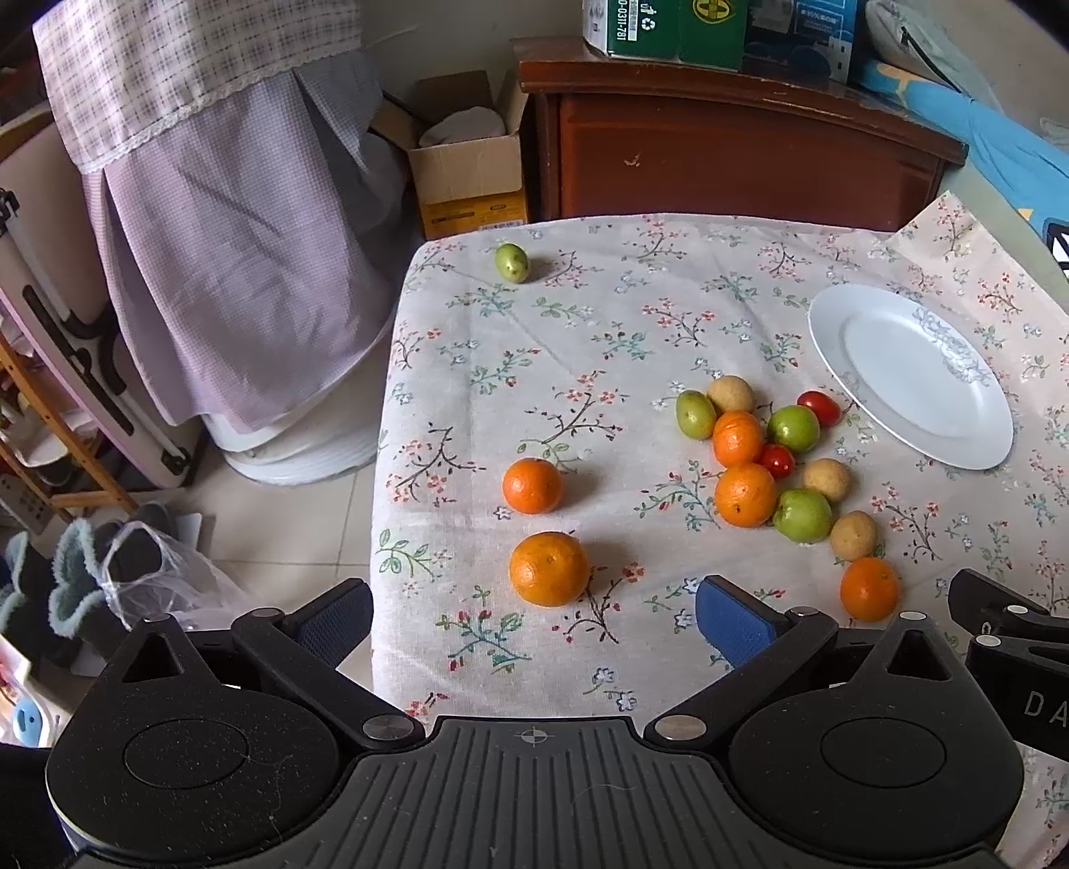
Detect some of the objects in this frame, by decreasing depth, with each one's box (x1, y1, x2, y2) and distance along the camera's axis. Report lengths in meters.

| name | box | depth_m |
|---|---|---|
| cardboard box | [371, 71, 529, 240] | 0.498 |
| clear plastic bag | [100, 521, 255, 631] | 0.433 |
| green fruit | [494, 243, 529, 283] | 0.367 |
| brown wooden cabinet | [514, 37, 965, 231] | 0.359 |
| white oval plate | [808, 284, 1014, 470] | 0.304 |
| brown round fruit | [706, 375, 755, 414] | 0.273 |
| red cherry tomato | [796, 390, 841, 428] | 0.273 |
| green fruit | [675, 390, 717, 440] | 0.268 |
| green fruit | [768, 405, 820, 455] | 0.255 |
| orange fruit | [712, 410, 764, 468] | 0.248 |
| red cherry tomato | [758, 444, 795, 479] | 0.247 |
| orange fruit | [502, 458, 564, 514] | 0.237 |
| brown round fruit | [802, 458, 852, 504] | 0.234 |
| orange fruit | [714, 463, 777, 527] | 0.225 |
| green fruit | [772, 489, 832, 543] | 0.221 |
| brown round fruit | [830, 511, 879, 562] | 0.212 |
| orange fruit | [508, 531, 591, 607] | 0.205 |
| orange fruit | [840, 557, 900, 622] | 0.193 |

